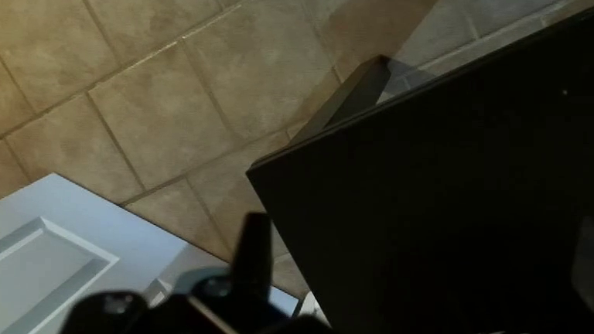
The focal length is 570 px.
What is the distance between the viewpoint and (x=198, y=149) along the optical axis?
1463mm

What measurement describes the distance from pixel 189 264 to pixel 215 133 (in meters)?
0.34

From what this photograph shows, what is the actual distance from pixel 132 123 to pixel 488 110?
1.14 meters

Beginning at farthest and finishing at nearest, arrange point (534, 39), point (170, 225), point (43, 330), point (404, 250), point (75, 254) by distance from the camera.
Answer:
point (170, 225), point (75, 254), point (43, 330), point (404, 250), point (534, 39)

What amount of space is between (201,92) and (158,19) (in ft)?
0.64

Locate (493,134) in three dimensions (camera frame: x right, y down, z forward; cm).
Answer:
(18.3, -3.1, 52.2)

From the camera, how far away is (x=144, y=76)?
4.688 ft

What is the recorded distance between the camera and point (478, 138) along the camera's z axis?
0.53m

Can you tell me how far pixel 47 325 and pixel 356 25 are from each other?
0.90 meters

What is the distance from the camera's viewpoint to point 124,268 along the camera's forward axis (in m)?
1.35

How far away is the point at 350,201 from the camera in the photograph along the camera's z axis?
0.58m

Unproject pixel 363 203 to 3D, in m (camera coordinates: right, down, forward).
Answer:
(0.068, 0.037, 0.575)

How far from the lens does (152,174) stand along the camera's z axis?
1517 millimetres

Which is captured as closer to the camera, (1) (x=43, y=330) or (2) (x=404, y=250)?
(2) (x=404, y=250)

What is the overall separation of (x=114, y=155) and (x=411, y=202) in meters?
1.14

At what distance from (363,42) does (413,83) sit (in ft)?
0.48

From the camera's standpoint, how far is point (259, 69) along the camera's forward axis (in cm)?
135.3

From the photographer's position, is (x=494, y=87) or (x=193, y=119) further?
(x=193, y=119)

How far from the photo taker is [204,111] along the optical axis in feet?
4.67

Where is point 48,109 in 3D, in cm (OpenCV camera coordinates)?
(-65.6, -15.2, 152.6)

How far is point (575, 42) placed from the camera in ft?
1.58

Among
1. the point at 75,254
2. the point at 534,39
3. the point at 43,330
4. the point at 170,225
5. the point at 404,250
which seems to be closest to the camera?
the point at 534,39

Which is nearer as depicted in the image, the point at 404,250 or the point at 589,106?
the point at 589,106
